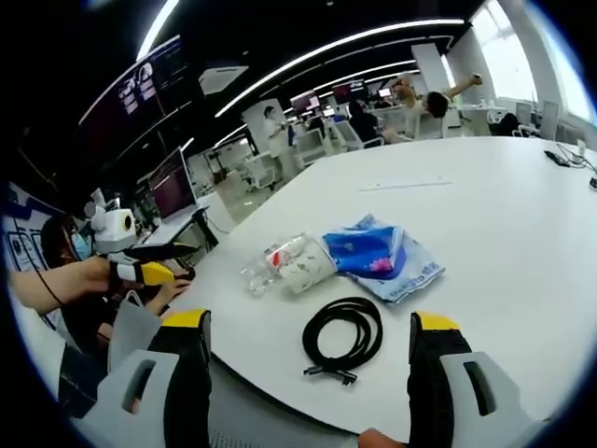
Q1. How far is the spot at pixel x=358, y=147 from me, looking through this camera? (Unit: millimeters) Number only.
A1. 2339

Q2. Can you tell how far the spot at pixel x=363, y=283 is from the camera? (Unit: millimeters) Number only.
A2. 289

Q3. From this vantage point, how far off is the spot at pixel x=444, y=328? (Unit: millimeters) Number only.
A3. 70

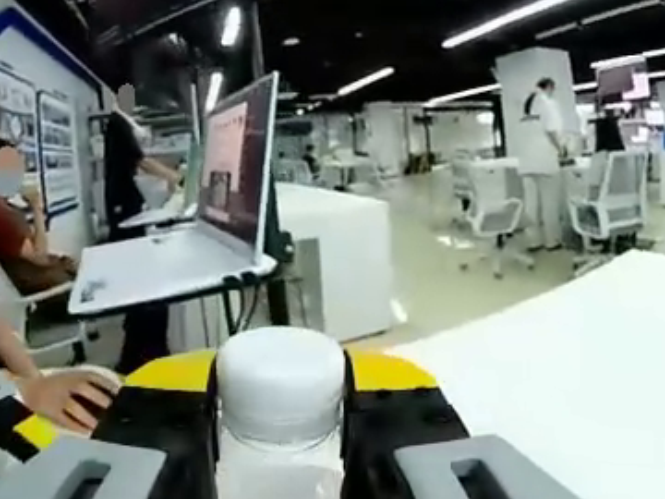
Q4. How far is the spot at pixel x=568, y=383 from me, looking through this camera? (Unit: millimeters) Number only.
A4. 395

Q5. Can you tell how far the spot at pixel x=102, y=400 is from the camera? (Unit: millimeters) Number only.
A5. 372

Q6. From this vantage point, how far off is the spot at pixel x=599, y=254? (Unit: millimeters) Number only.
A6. 2806

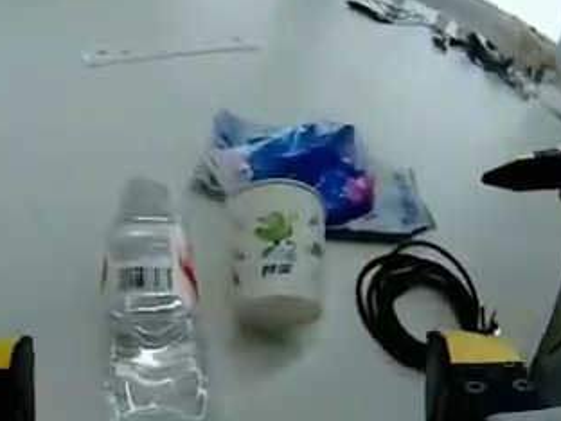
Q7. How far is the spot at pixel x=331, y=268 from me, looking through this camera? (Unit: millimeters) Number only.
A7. 300

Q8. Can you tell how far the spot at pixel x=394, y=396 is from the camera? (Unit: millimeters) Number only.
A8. 233

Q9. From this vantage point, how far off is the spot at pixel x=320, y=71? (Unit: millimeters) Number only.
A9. 585

